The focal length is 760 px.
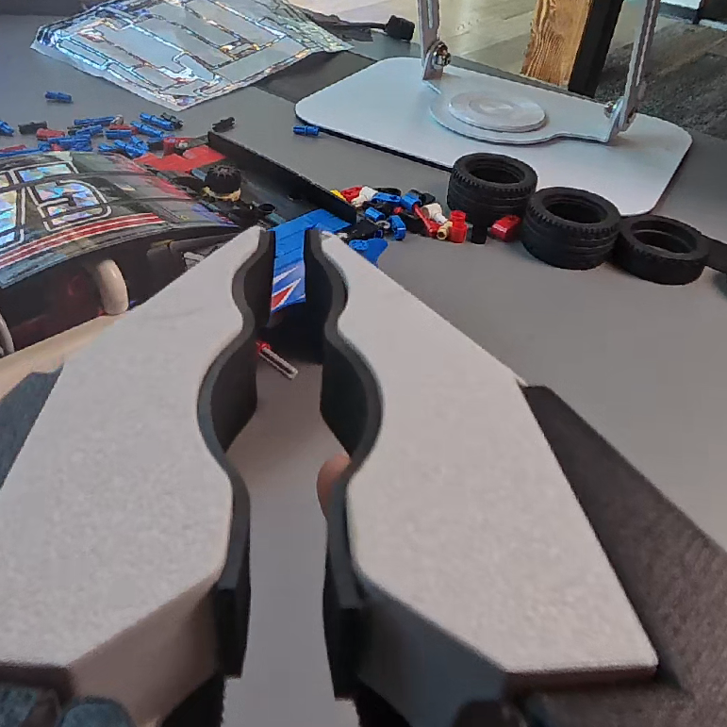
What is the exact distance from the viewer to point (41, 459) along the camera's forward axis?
0.082 m

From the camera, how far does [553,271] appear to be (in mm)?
362

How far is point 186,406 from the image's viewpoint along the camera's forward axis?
0.090 m

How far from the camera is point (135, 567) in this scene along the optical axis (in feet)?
0.235

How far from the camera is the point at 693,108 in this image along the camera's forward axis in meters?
2.617

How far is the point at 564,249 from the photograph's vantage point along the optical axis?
360 mm
